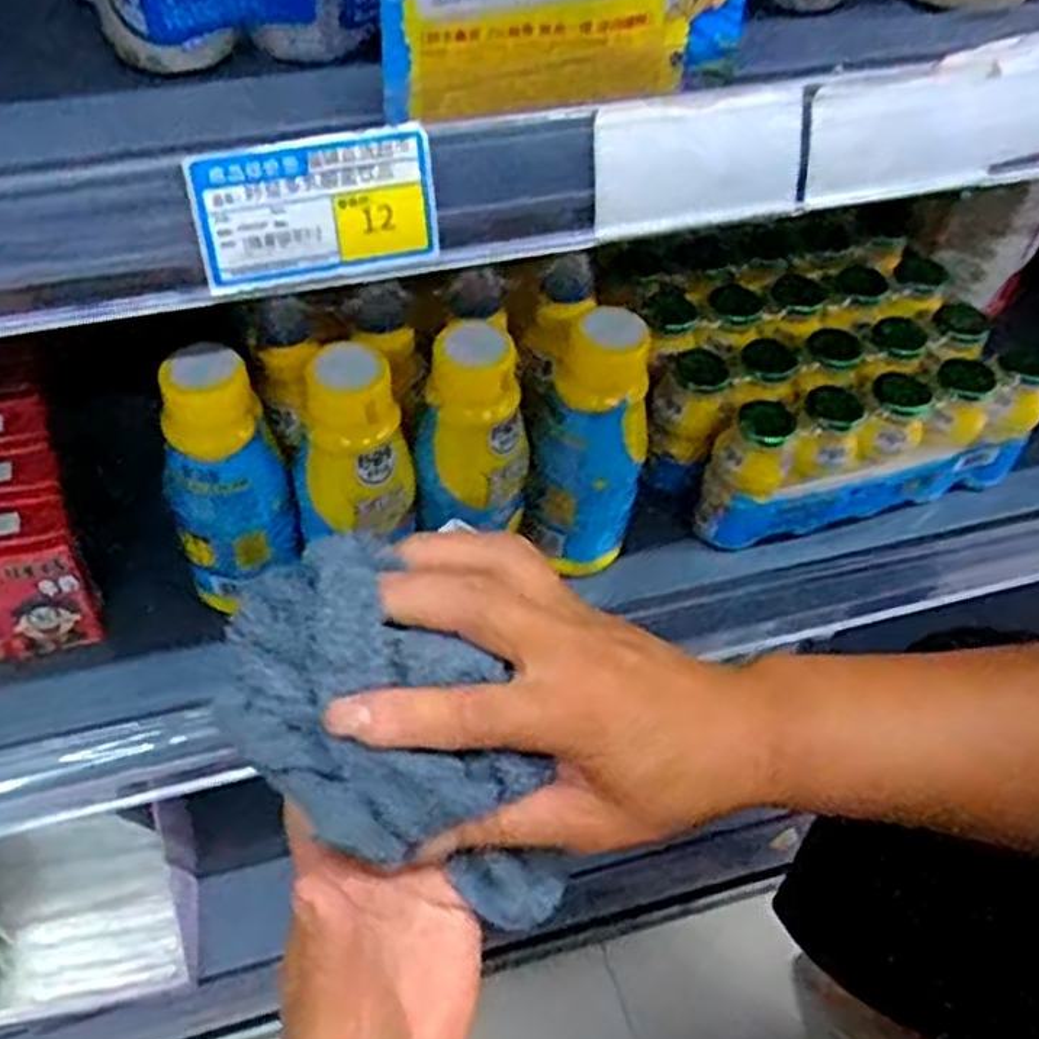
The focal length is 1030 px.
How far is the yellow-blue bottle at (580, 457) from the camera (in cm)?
55.7
